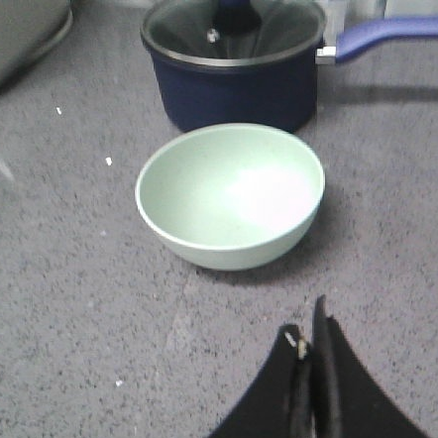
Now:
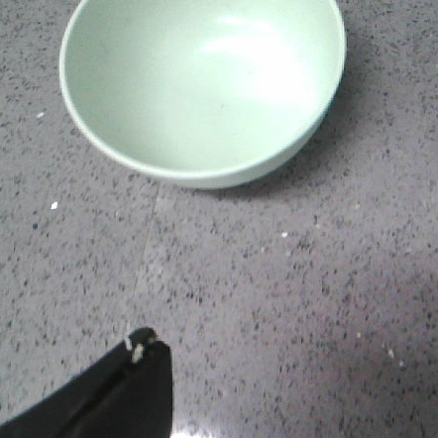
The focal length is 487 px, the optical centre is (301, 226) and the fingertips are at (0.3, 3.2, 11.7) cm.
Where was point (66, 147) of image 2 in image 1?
[121, 253]
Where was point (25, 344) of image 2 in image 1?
[71, 387]
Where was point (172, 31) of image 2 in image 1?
[207, 180]
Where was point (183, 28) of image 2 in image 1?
[214, 178]
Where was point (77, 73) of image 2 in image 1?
[146, 195]
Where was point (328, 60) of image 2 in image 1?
[313, 182]
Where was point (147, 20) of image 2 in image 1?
[191, 172]
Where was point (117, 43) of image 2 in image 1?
[170, 184]
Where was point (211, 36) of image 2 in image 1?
[231, 183]
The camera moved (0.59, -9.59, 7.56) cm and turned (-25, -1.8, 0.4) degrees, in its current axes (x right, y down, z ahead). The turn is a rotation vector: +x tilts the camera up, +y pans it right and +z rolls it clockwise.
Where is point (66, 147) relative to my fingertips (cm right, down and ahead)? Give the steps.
In image 1: (121, 253)
Lens distortion: small
Corrected for the turn = (121, 253) rotated by (25, 1.8, -0.4) degrees = (125, 33)
Parallax in y = 33 - 147 = -114 px
Pixels from centre = 33 - 226 = -193 px
Depth = (focal length · move down - pixels from centre · move ahead) / parallax = (487 · (-9.59) - (-193) · 7.56) / (-114) = (-4670.33 - (-1459.08)) / (-114) = -3211.25 / (-114) = 28.2 cm
Right of the camera ≈ -13.4 cm
Down from the camera ≈ -4.5 cm
Offset = (right, down, depth) - fingertips = (-13.4, -4.5, 28.2) - (0.3, 3.2, 11.7) = (-13.7, -7.7, 16.5) cm
Between the fingers? no
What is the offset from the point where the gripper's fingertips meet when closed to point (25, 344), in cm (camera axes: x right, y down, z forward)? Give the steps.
In image 1: (71, 387)
Lens distortion: small
Corrected for the turn = (71, 387) rotated by (25, 1.8, -0.4) degrees = (100, 170)
Parallax in y = 170 - 344 = -174 px
Pixels from centre = 170 - 226 = -56 px
Depth = (focal length · move down - pixels from centre · move ahead) / parallax = (487 · (-9.59) - (-56) · 7.56) / (-174) = (-4670.33 - (-423.36)) / (-174) = -4246.97 / (-174) = 24.4 cm
Right of the camera ≈ -13.7 cm
Down from the camera ≈ 5.8 cm
Offset = (right, down, depth) - fingertips = (-13.7, 5.8, 24.4) - (0.3, 3.2, 11.7) = (-14.0, 2.6, 12.7) cm
Between the fingers? no
